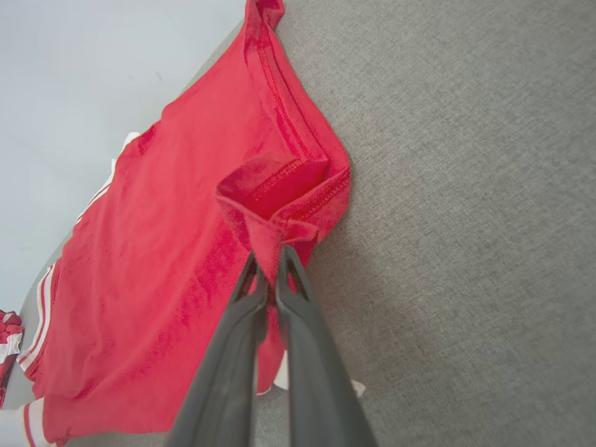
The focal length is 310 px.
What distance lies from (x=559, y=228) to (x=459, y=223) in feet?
0.112

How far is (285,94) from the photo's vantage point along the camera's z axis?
0.215 meters

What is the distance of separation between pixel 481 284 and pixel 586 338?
0.037 m

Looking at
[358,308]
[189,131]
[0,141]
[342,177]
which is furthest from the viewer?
[0,141]

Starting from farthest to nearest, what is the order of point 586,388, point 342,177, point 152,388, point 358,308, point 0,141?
1. point 0,141
2. point 152,388
3. point 342,177
4. point 358,308
5. point 586,388

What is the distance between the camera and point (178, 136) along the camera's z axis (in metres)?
0.315

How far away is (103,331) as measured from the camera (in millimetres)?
266

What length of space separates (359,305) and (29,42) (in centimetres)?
64.3

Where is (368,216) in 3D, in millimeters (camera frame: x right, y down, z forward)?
(36, -3, 159)

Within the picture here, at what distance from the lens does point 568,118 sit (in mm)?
122

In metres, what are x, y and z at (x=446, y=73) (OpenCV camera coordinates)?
(0.075, -0.076, 0.162)

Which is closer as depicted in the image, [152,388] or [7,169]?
[152,388]

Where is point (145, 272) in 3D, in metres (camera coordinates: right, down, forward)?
(-0.135, 0.043, 0.259)

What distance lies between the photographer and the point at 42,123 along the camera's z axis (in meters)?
0.547

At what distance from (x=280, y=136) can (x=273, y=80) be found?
50 millimetres

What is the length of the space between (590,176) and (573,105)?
0.030 meters

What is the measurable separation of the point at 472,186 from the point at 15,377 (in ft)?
2.025

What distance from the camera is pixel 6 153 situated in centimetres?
56.5

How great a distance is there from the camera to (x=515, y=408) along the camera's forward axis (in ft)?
0.361

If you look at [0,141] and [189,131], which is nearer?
[189,131]

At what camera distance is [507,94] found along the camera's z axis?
0.140m

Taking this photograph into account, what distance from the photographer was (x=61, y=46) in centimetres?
48.0

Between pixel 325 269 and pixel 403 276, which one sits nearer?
pixel 403 276
